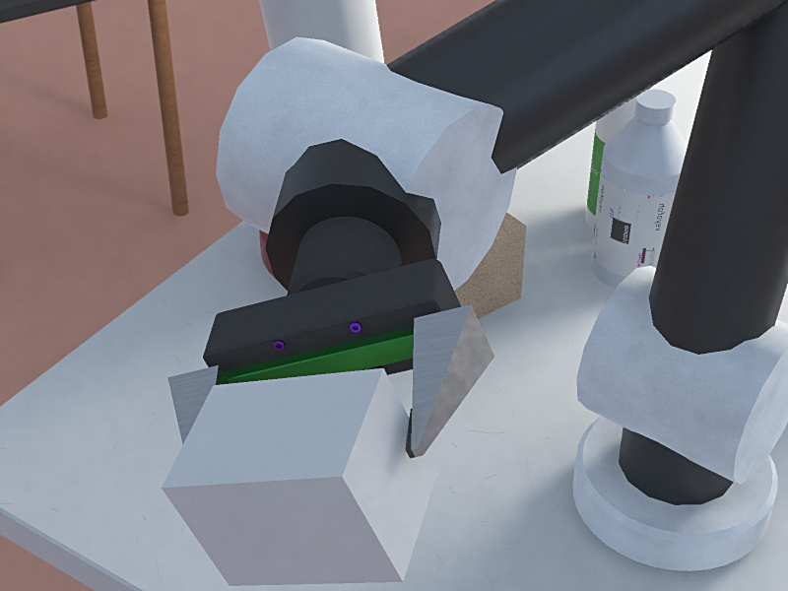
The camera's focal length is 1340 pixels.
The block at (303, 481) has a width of 0.103 metres.
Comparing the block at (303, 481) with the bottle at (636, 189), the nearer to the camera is the block.
